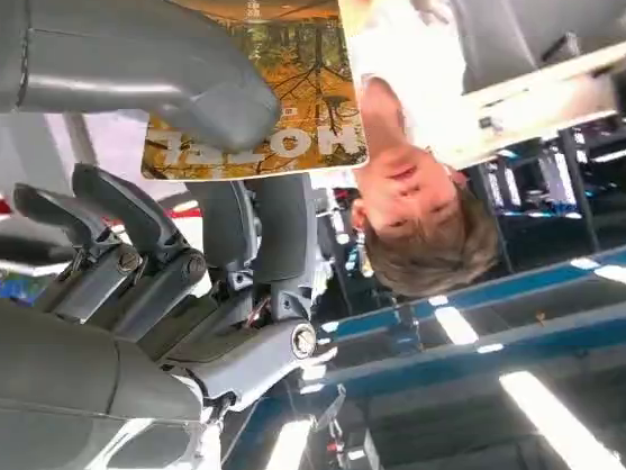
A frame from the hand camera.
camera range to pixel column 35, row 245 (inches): 47.9
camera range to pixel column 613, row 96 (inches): 102.7
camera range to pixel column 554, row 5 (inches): 97.1
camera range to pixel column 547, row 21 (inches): 97.5
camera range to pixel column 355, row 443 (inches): 84.1
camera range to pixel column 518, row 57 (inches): 95.8
